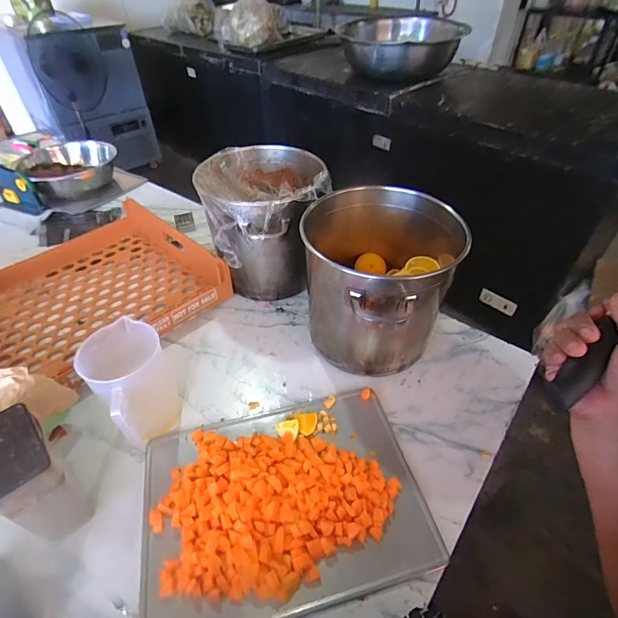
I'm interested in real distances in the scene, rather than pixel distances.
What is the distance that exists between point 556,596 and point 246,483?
47.6cm

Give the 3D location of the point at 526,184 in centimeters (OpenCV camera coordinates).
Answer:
(77.6, -44.4, 136.1)

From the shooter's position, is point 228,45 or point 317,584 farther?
point 228,45

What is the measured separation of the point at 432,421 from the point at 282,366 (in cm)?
33.5

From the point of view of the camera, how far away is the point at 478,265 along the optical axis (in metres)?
1.713

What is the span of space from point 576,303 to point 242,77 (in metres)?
2.220

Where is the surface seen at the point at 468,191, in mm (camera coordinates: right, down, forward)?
(695, -509, 1663)

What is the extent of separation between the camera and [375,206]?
2.559 ft

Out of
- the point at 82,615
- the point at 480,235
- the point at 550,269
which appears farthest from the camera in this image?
the point at 480,235

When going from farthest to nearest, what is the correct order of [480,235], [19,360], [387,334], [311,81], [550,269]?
[311,81] → [480,235] → [550,269] → [19,360] → [387,334]

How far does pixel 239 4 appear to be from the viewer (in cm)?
209.7

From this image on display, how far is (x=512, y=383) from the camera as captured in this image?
2.571 ft

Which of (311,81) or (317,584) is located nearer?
(317,584)

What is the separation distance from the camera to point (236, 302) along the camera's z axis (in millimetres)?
1008

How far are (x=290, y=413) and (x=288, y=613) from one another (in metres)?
0.313

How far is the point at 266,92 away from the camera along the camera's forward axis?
2.296 meters

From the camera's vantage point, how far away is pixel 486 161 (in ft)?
5.118

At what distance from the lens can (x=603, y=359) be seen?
0.322m

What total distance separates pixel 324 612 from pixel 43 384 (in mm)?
579

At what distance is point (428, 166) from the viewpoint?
186.7 cm

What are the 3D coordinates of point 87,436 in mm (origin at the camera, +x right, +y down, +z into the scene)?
(-421, 243, 716)

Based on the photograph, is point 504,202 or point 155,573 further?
point 504,202

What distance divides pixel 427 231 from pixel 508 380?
13.97 inches
